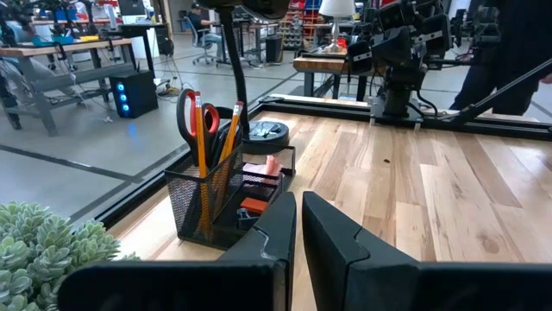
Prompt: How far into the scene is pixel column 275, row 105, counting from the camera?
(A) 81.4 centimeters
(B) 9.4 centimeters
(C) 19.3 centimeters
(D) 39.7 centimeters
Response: (A) 81.4 centimeters

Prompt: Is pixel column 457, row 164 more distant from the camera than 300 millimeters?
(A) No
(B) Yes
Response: (B) Yes

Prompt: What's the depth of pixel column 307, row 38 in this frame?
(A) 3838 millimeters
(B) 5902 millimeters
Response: (B) 5902 millimeters

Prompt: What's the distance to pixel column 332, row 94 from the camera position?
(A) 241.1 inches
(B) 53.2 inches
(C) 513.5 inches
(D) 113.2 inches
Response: (D) 113.2 inches

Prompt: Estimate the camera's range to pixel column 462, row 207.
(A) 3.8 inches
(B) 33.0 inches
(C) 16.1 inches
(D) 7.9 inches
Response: (C) 16.1 inches

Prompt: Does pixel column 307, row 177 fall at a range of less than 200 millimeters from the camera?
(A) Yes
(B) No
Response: (B) No

